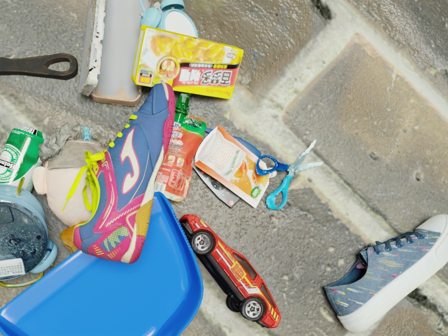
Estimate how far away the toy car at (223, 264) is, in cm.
58.9
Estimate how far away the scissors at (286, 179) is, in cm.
64.0
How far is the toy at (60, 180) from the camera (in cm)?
57.5
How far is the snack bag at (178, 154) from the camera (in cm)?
61.0
